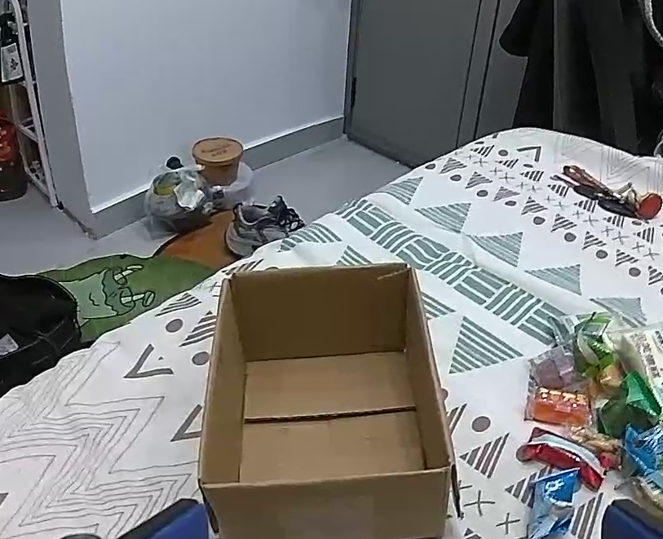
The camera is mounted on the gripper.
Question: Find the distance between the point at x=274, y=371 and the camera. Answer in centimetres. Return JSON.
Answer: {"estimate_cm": 52.1}

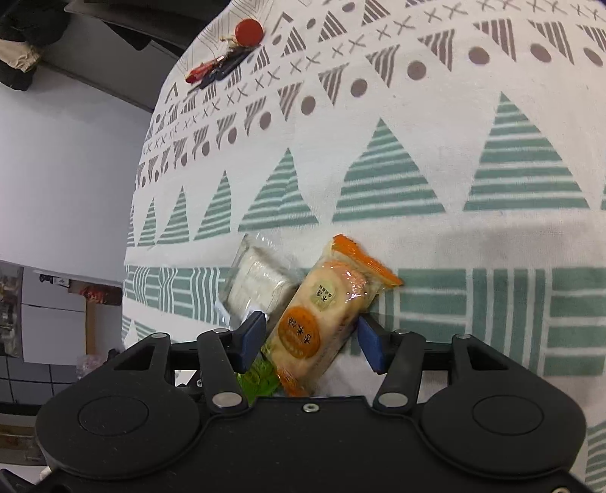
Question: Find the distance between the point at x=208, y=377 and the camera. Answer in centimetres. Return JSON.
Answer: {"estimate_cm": 6.5}

